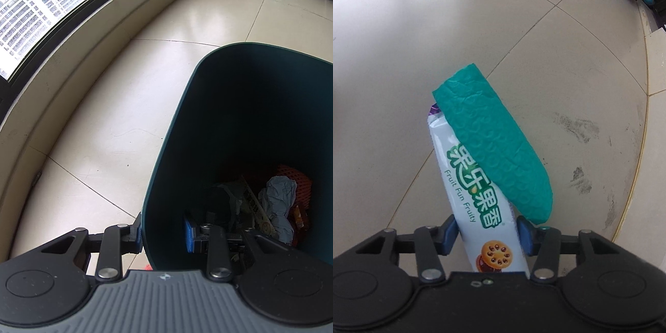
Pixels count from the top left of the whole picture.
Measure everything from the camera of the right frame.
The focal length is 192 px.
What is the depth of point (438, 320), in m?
0.038
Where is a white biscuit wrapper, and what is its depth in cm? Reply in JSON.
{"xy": [477, 204], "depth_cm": 12.3}
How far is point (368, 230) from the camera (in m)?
0.169
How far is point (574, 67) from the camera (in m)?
0.252
